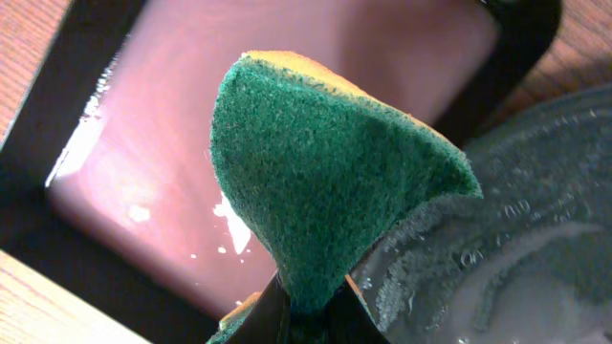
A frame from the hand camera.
The point at 588,300 lies at roughly 20.3 cm from the camera.
The picture puts the point at 292,274 at a depth of 7.3 cm.
Measured from the camera, the point at 197,164 is 19.5 cm away.
The distance of the point at 588,210 from the point at 588,300 is about 6.3 cm.
In camera coordinates, the point at 116,33 has a depth of 17.1 cm.
The distance from the point at 555,121 to the point at 292,274 is 18.8 cm.
Comparing the point at 555,121 with the point at 394,193, the nearer to the camera is the point at 394,193.
